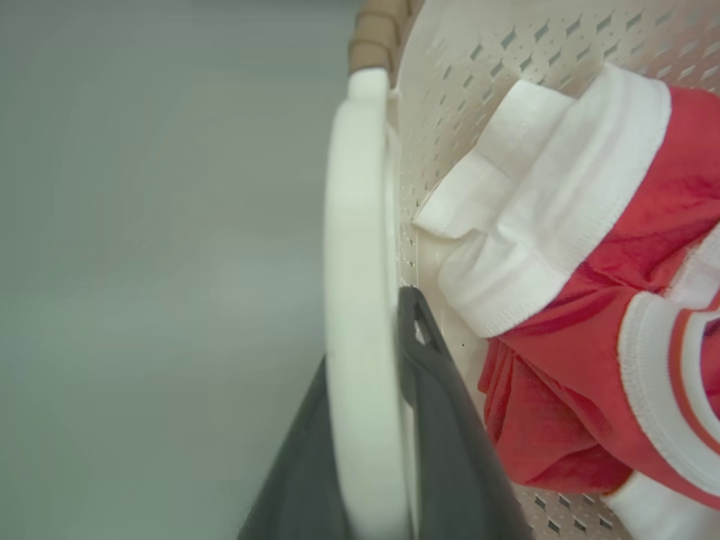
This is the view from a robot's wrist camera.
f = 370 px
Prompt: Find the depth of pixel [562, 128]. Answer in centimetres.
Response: 14.3 cm

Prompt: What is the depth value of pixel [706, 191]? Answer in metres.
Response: 0.133 m

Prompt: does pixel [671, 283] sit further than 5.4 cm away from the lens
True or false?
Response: true

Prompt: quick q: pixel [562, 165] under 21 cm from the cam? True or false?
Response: true

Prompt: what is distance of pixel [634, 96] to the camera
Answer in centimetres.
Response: 13.5 cm

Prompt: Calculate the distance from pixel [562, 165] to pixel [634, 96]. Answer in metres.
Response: 0.038 m

